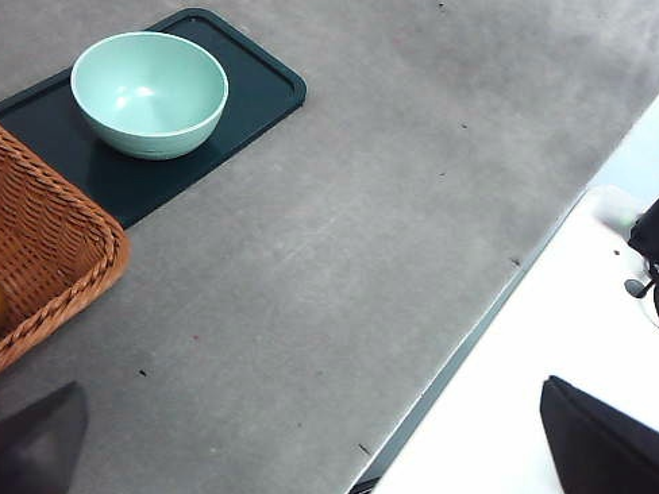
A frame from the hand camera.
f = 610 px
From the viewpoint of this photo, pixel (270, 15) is 65.9 cm away.
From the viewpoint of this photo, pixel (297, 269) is 48.3 cm away.
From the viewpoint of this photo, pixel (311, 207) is 52.1 cm away.
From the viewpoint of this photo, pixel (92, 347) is 41.5 cm away.
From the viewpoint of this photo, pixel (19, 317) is 40.9 cm away.
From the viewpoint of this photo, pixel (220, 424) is 40.4 cm away.
